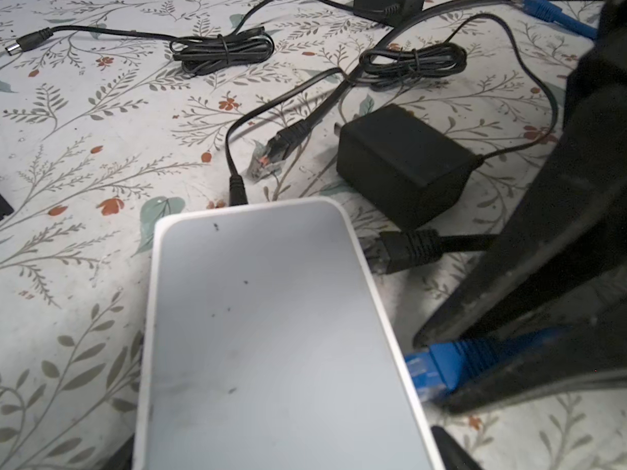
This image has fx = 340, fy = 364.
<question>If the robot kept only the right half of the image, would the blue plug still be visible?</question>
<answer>yes</answer>
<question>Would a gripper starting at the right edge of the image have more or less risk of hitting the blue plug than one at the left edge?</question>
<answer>more</answer>
